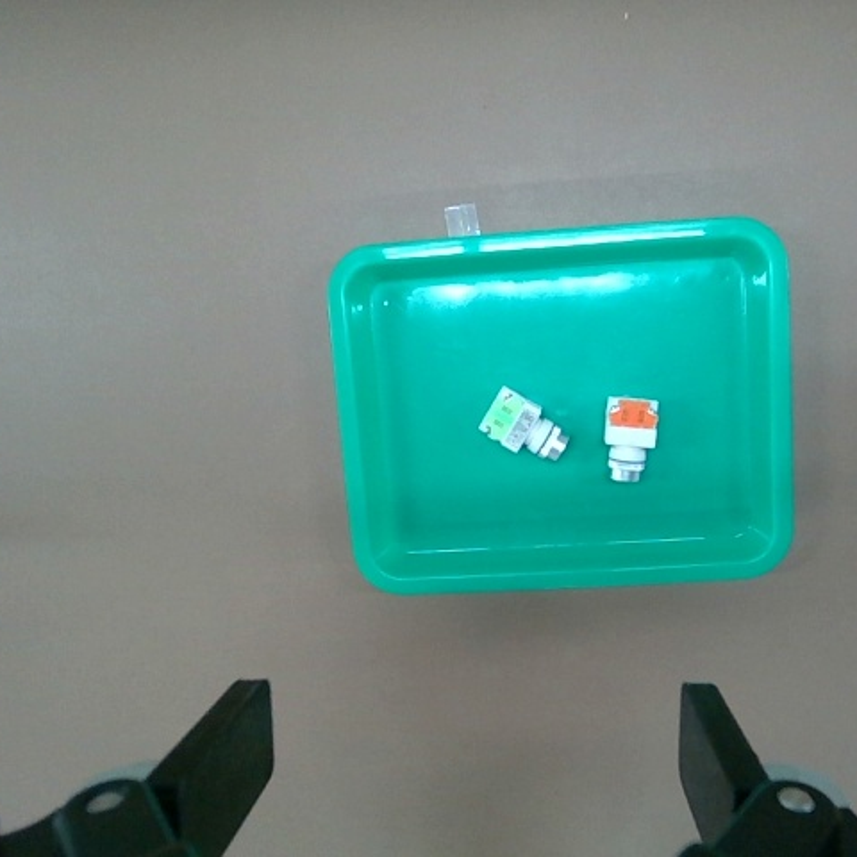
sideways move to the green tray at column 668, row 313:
12.1 cm to the right
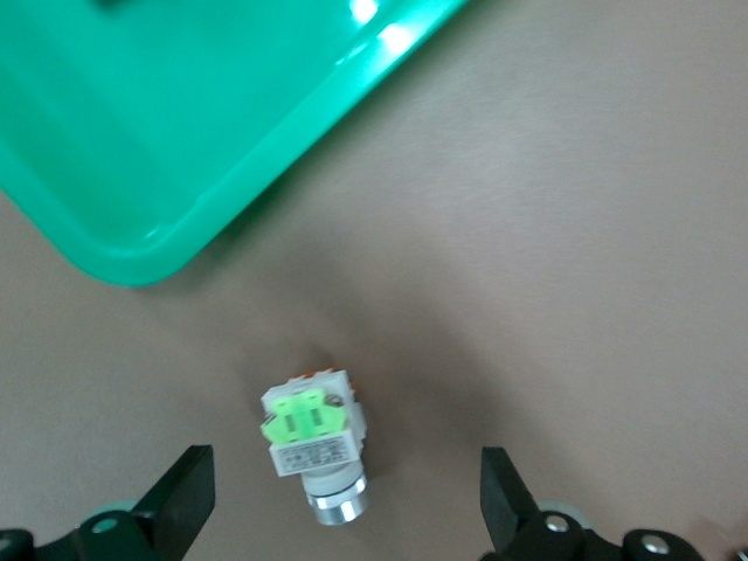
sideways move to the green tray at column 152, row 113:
9.1 cm to the left
